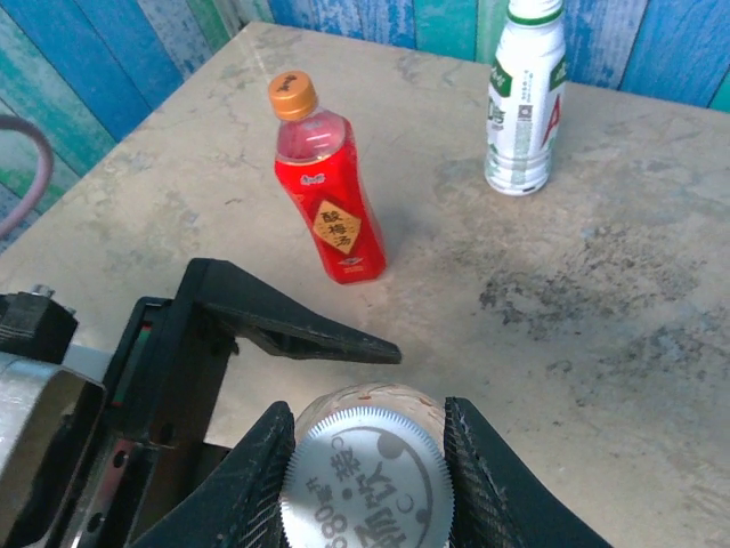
Sharing only one half of the picture, right or left, which half would mostly leave out the white bottle at x=528, y=71? Return JSON. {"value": "left"}
If one sentence says the white bottle at x=528, y=71 is not left of centre and another says the white bottle at x=528, y=71 is not right of centre, which sentence is wrong, the first or the second? Return JSON. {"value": "the second"}
Suppose the orange cap at x=292, y=96 and the white cap at x=366, y=482 were aligned directly in front of the lens, one behind the other. Which would hide the other, the orange cap at x=292, y=96 or the white cap at x=366, y=482? Return JSON. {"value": "the white cap"}
